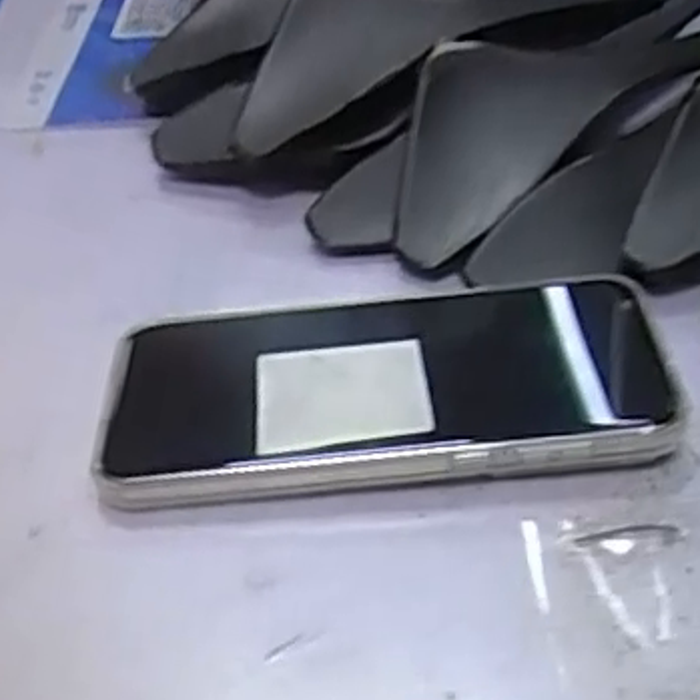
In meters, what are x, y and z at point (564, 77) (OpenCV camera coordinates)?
(0.081, -0.102, 0.426)

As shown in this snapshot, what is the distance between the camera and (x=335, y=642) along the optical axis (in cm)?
27.1

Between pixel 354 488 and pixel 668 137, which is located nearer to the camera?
pixel 354 488

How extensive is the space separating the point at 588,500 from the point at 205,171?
8.29 inches

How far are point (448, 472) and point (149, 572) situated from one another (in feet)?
0.275

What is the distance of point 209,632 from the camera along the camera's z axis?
27.9 cm

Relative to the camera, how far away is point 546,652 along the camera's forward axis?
0.858 ft

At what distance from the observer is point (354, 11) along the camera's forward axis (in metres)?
0.448

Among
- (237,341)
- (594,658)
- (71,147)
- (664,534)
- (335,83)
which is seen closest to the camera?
(594,658)

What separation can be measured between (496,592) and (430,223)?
5.98 inches

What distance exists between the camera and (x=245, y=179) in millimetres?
432

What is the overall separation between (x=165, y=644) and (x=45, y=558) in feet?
0.151

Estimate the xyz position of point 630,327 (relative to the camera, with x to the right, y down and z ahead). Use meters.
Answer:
(0.088, -0.007, 0.350)

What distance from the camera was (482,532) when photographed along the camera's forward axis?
295 millimetres

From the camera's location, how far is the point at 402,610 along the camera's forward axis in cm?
27.7

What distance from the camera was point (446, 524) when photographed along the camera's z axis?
0.298m

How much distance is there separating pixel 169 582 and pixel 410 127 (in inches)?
7.78

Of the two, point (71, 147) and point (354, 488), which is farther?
point (71, 147)

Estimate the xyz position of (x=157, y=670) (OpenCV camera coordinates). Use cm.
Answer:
(-4.7, 7.8, 27.1)

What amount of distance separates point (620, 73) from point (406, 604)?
251 millimetres

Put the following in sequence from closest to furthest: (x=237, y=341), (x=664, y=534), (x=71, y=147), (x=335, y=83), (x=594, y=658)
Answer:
1. (x=594, y=658)
2. (x=664, y=534)
3. (x=237, y=341)
4. (x=335, y=83)
5. (x=71, y=147)

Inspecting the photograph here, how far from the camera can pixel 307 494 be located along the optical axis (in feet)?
1.003

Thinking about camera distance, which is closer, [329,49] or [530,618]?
[530,618]
